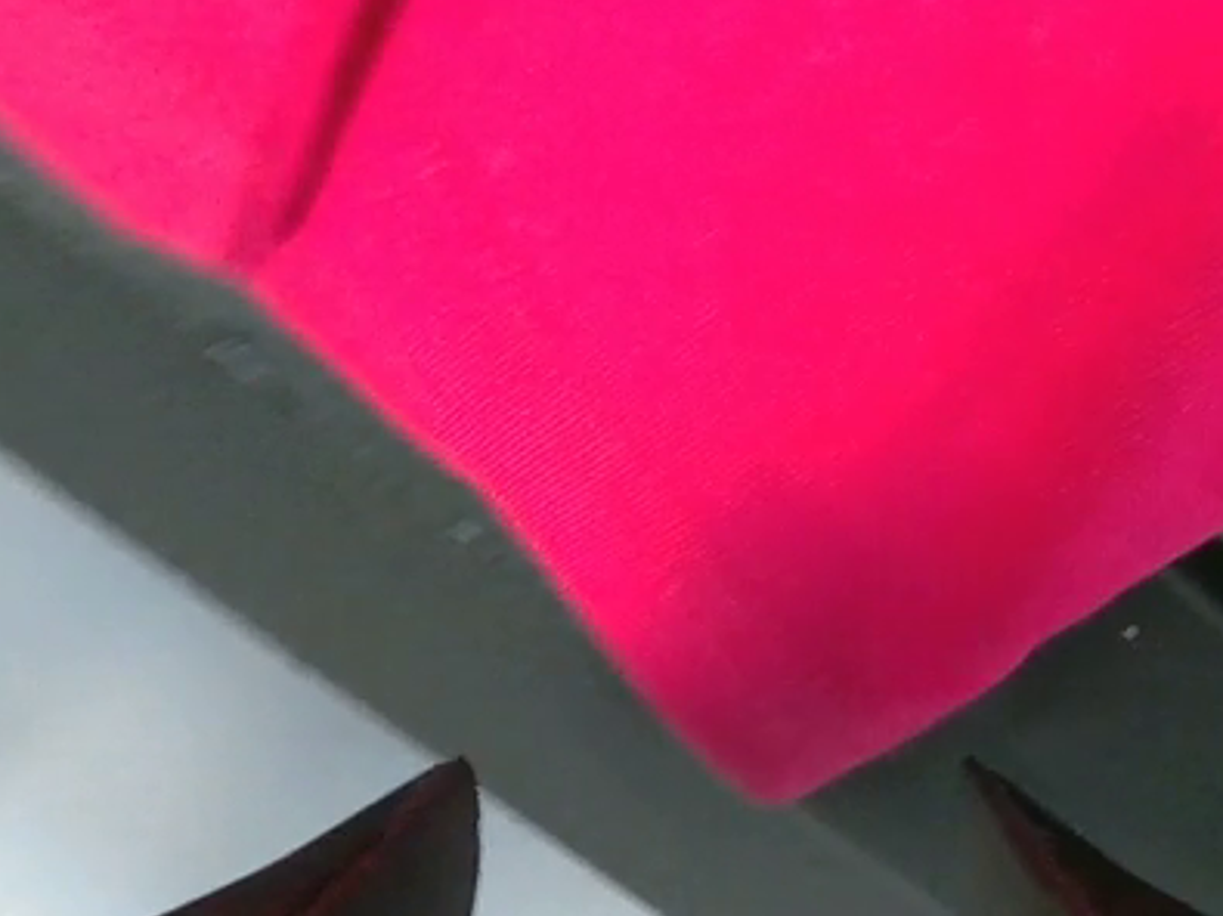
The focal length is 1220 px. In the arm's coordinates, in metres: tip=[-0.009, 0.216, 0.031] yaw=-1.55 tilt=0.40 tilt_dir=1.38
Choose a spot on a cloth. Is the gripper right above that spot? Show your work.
Cloth: pixel (865, 280)
Going straight down, the gripper lands at: (713, 790)
Offset right in the image ≈ 0.010 m
Offset up in the image ≈ 0.064 m
Image right, in the arm's axes = (cos(yaw), sin(yaw)) = (cos(-1.55), sin(-1.55)) = (0.021, -1.000)
Image up, in the arm's axes = (-sin(yaw), cos(yaw)) = (1.000, 0.021)
Move = offset right × image right + offset up × image up = 0.010 × (0.021, -1.000) + 0.064 × (1.000, 0.021) = (0.064, -0.009) m
Target = tip + move = (-0.009, 0.216) + (0.064, -0.009) = (0.055, 0.207) m
Distance to move = √(0.064² + (-0.009)²) = 0.065 m
Lined up (within 0.02 m)? 0.065 ≥ 0.02, so no
